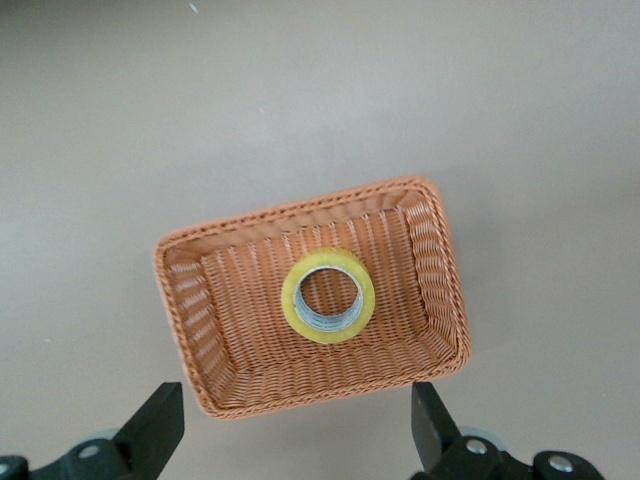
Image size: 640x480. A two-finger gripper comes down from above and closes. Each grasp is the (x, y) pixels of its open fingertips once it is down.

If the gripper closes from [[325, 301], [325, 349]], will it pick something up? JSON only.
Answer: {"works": true}

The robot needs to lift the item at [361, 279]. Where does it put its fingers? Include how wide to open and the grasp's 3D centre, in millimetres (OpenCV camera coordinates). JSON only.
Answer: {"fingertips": [[321, 232], [332, 283]], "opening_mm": 65, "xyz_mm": [5, 17, 479]}

